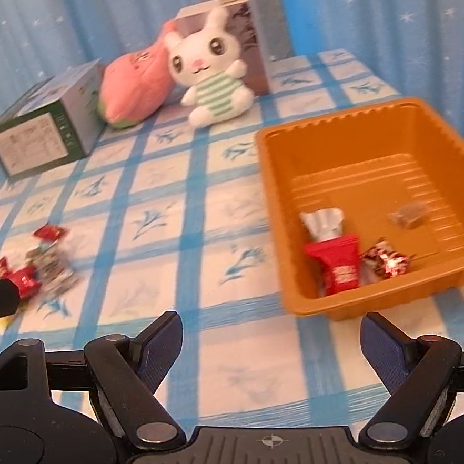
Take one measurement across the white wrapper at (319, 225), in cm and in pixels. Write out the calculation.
True span ≈ 3.7 cm
Edge pixels: (306, 228), (343, 221)
Span in pixels = √((343 - 306)² + (228 - 221)²) = 38 px
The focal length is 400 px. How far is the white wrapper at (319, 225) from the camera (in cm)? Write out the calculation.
Distance from the camera = focal length · true span / span in pixels = 400 · 3.7 / 38 = 38.9 cm
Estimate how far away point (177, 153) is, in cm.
59.8
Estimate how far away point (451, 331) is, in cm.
29.2
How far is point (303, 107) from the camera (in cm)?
63.0
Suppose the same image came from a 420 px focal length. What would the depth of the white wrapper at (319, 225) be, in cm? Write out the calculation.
Distance from the camera = focal length · true span / span in pixels = 420 · 3.7 / 38 = 40.9 cm
